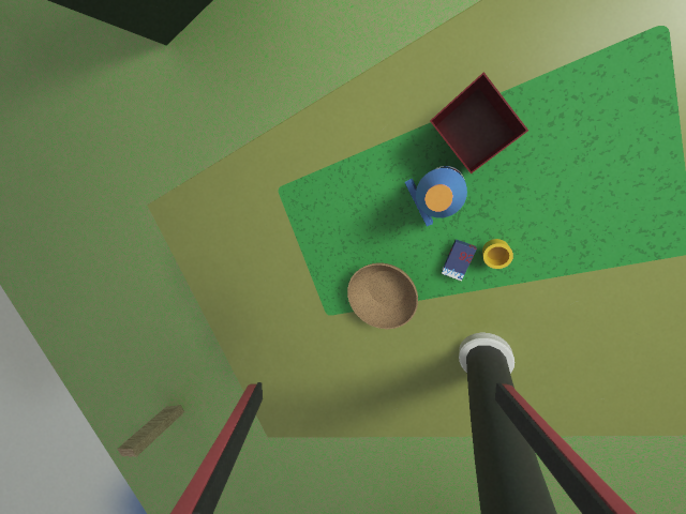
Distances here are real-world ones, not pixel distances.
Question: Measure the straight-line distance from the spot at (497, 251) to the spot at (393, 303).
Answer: 0.205 m

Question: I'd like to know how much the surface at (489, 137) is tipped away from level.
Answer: 0 degrees

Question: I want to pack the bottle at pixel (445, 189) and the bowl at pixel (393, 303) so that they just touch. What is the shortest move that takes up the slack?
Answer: 0.116 m

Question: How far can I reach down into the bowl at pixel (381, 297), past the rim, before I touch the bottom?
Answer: 0.042 m

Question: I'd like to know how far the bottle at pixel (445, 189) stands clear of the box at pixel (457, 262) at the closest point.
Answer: 0.059 m

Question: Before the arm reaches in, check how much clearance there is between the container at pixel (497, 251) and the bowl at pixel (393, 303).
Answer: 0.116 m

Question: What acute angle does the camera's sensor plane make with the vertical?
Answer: 62 degrees

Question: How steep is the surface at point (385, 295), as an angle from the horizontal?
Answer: 0 degrees

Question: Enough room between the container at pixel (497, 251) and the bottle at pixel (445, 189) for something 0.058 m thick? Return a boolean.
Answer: True

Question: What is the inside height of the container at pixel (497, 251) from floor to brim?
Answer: 0.028 m

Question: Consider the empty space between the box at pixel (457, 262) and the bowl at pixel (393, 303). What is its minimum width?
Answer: 0.049 m

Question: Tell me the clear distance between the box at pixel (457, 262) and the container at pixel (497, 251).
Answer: 0.010 m

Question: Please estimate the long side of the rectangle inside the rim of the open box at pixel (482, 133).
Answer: 0.084 m

